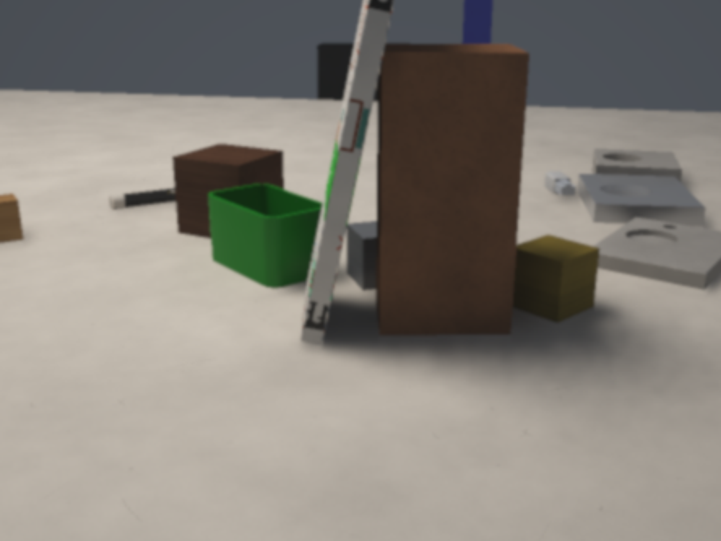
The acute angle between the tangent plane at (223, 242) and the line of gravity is 0°.
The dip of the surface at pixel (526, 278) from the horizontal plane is 90°.
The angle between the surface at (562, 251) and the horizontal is 0°.
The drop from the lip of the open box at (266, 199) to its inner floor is 3.8 cm.
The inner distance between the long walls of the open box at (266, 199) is 3.8 cm.
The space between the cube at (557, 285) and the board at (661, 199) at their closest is 14.7 cm.
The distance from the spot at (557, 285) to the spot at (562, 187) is 24.7 cm.
